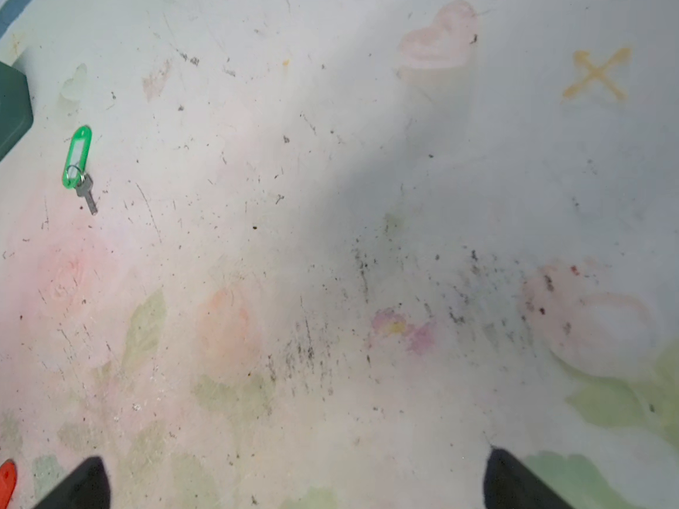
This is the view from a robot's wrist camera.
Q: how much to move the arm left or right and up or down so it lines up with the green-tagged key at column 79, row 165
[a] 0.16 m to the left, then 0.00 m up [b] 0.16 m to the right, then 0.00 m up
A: a
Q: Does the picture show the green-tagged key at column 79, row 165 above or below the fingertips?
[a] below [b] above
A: b
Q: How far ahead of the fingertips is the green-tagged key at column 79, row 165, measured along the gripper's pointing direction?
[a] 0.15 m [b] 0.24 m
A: b
